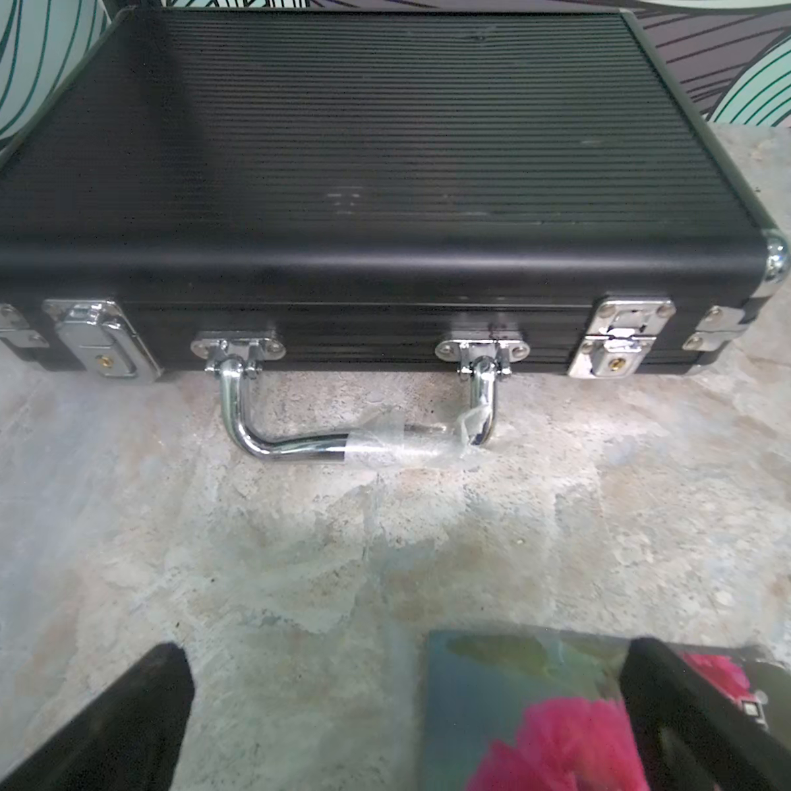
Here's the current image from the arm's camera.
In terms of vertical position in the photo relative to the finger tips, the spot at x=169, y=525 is further up.
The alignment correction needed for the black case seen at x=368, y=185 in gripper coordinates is 1.4 centimetres left and 8.1 centimetres up.
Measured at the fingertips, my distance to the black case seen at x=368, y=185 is 14.5 centimetres.
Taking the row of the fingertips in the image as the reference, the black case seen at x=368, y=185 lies above it.
